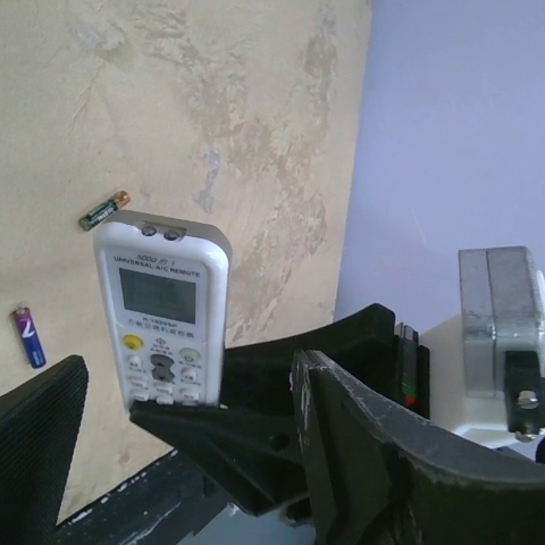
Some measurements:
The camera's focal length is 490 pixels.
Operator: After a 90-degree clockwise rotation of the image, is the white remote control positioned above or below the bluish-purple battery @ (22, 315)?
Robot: Below.
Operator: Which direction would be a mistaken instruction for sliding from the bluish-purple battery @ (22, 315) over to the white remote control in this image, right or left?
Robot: Left.
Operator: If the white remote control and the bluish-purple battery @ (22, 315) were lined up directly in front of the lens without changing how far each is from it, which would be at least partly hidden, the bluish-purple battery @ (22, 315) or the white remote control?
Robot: The bluish-purple battery.
